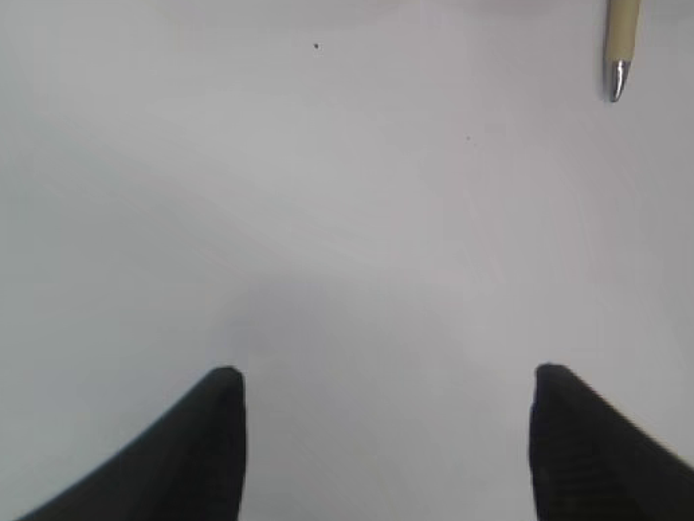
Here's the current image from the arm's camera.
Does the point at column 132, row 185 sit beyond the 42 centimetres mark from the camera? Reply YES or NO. NO
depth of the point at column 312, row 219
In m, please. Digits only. 0.253
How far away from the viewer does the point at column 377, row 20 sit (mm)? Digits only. 249
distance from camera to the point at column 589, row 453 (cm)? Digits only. 9.1
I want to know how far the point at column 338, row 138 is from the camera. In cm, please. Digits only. 25.1
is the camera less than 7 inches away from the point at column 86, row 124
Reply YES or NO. NO
